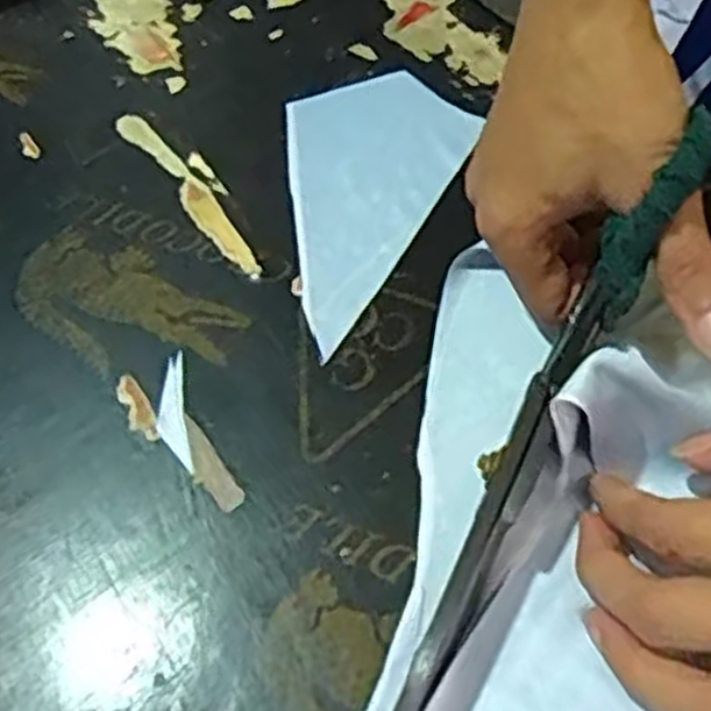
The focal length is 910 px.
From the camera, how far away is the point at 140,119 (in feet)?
1.508

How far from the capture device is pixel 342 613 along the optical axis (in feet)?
1.110

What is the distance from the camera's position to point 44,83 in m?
0.478

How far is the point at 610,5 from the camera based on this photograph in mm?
289

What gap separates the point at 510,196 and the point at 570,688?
16.8 cm

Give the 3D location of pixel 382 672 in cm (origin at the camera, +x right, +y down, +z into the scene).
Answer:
(0.9, 10.2, 32.6)

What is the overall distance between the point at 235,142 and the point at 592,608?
0.266m

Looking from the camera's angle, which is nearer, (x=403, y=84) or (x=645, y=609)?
(x=645, y=609)

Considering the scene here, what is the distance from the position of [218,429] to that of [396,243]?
0.114 metres

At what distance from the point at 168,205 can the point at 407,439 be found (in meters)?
0.163

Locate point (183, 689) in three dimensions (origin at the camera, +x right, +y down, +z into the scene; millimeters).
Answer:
(-57, 108, 329)

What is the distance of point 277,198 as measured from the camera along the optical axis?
0.427 m

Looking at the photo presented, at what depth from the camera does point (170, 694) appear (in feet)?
1.080

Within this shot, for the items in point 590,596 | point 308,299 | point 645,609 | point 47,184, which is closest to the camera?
point 645,609

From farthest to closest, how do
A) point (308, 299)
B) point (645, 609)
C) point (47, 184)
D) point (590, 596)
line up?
point (47, 184) > point (308, 299) > point (590, 596) > point (645, 609)

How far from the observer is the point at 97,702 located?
329mm

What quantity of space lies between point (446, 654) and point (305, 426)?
4.09 inches

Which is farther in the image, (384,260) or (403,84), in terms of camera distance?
(403,84)

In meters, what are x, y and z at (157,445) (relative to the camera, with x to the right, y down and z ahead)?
(-0.078, 0.033, 0.372)

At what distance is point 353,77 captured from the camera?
0.468 meters

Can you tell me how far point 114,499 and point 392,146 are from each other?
206 mm

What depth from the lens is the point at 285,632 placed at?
33.7 cm

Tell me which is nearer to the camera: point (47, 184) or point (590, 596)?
point (590, 596)
